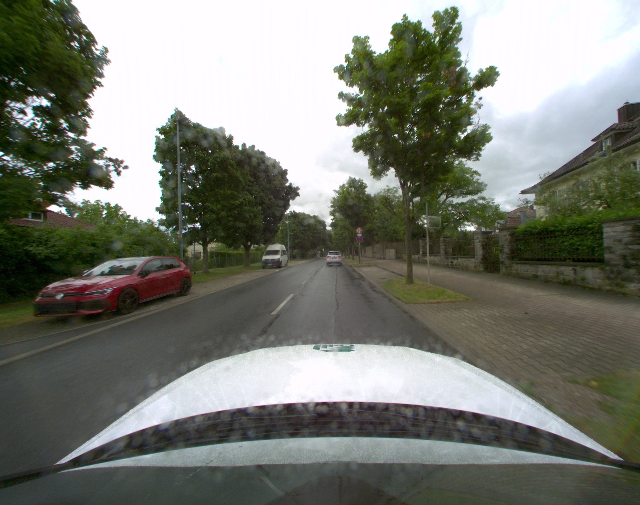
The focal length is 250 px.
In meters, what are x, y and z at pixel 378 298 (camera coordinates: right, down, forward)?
(1.86, 1.44, 7.89)

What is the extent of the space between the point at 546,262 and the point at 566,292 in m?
2.06

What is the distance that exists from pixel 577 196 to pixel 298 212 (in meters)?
47.7

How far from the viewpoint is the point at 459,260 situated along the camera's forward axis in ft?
47.2

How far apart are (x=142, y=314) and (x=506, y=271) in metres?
13.1

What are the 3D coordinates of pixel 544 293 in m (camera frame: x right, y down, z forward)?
(6.15, 1.12, 6.66)

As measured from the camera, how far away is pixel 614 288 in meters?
6.26

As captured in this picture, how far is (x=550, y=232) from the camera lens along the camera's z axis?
8.43 meters

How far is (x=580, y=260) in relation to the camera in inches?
321

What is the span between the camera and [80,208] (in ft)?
24.4

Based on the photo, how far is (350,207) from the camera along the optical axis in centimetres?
2545

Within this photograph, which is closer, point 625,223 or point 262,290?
point 625,223

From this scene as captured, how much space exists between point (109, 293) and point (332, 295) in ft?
19.7

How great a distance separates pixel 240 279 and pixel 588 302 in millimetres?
13885

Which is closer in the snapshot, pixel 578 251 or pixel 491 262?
pixel 578 251

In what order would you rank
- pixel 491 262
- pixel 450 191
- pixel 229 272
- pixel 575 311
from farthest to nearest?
pixel 450 191, pixel 229 272, pixel 491 262, pixel 575 311

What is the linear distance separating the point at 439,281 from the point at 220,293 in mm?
8786

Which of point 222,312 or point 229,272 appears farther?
point 229,272

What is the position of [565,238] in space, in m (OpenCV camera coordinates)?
(7.93, -0.46, 7.81)

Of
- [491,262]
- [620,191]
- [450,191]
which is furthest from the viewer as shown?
[450,191]

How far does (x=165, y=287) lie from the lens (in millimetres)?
8133

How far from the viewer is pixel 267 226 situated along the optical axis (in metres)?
26.6

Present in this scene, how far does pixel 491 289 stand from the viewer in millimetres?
7784
